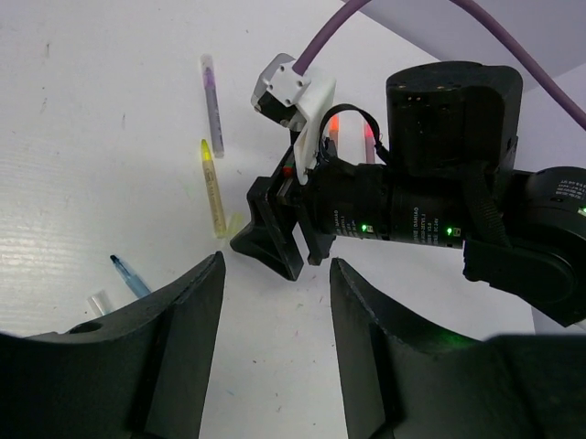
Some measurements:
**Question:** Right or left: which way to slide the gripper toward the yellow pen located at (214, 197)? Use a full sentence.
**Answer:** With the gripper as reference, the yellow pen located at (214, 197) sits to the left.

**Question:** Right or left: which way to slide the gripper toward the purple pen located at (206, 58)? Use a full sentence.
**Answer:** With the gripper as reference, the purple pen located at (206, 58) sits to the left.

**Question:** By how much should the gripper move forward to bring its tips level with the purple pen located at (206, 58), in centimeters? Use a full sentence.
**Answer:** Along where the gripper points, the separation between its tips and the purple pen located at (206, 58) is 32.4 cm.

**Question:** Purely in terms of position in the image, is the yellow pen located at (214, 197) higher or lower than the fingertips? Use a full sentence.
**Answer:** In the image, the yellow pen located at (214, 197) appears higher than the fingertips.

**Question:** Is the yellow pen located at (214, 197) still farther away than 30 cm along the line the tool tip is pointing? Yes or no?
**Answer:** no

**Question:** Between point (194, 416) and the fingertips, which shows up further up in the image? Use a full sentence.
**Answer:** In the image, the fingertips appear further up.

